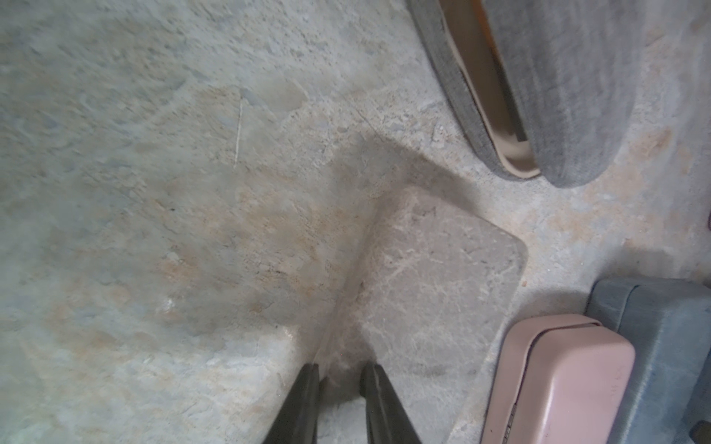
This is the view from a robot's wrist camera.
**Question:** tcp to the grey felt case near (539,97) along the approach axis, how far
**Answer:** 0.9 inches

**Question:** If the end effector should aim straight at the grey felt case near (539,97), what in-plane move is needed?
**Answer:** 2.3 inches right, then 3.5 inches up

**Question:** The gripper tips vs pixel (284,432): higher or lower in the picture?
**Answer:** higher

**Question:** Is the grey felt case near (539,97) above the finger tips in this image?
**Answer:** yes

